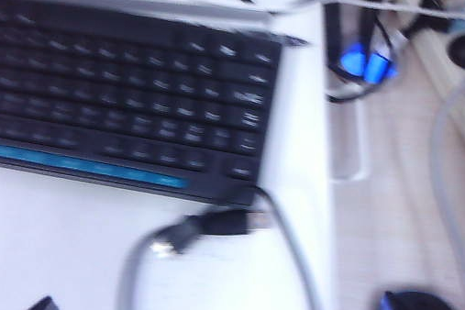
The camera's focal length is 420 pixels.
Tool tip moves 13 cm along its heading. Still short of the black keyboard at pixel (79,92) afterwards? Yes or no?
yes
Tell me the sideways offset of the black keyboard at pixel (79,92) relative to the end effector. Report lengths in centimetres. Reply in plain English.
For the black keyboard at pixel (79,92): 12.6 cm to the left.
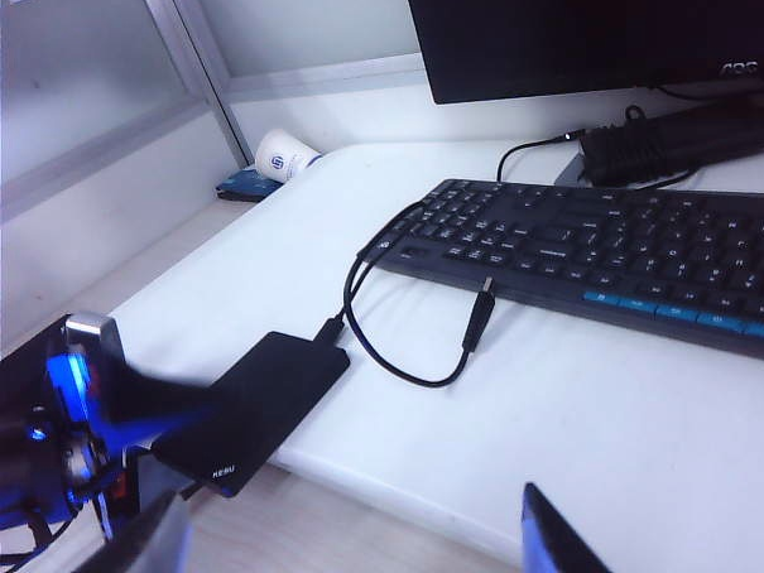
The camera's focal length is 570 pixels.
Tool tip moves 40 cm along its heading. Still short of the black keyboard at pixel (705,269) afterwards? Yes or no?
no
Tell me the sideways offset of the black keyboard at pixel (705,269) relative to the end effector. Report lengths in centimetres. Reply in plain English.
For the black keyboard at pixel (705,269): 18.2 cm to the right.
